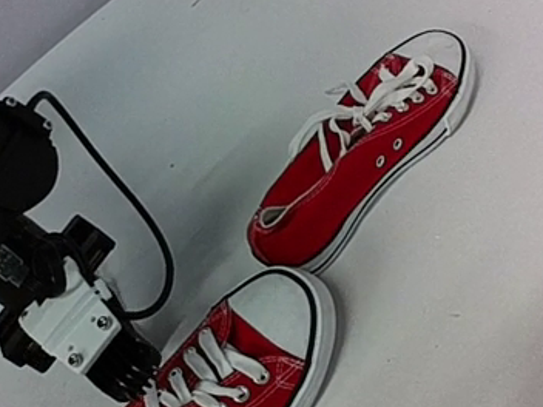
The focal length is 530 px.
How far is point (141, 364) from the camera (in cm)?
32.1
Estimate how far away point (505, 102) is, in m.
0.388
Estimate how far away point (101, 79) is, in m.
0.613
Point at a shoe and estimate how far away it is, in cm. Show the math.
Position in the image: (408, 104)
Edges: (319, 112), (393, 180)
Apparent span = sqrt((393 - 319)**2 + (180 - 112)**2) = 100 px
Actual span ~ 7.4 cm
Distance from the camera = focal length * actual span / apparent span = 530 * 7.4 / 100 = 39.2 cm
